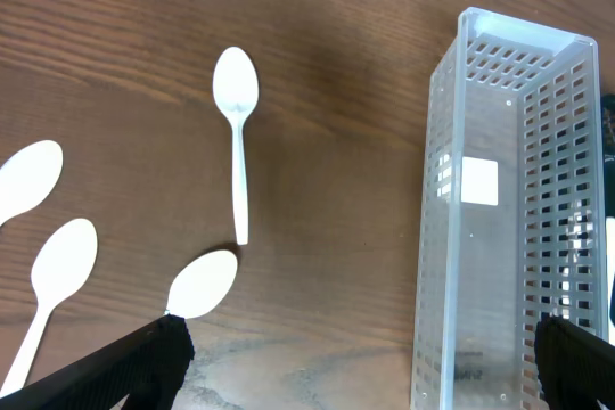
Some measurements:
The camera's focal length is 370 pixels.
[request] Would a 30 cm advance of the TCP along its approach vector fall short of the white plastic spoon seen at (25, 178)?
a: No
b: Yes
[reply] a: No
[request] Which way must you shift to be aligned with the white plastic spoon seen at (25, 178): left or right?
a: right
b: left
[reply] b: left
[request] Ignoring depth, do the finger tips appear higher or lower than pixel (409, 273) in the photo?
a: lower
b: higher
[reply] a: lower
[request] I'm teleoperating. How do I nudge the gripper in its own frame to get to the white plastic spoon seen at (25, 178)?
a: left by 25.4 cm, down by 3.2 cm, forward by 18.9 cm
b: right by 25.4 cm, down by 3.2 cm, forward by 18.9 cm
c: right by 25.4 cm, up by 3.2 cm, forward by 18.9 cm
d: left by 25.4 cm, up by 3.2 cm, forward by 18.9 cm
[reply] a: left by 25.4 cm, down by 3.2 cm, forward by 18.9 cm
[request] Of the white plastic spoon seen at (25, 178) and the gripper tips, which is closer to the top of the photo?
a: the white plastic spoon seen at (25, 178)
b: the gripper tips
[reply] a: the white plastic spoon seen at (25, 178)
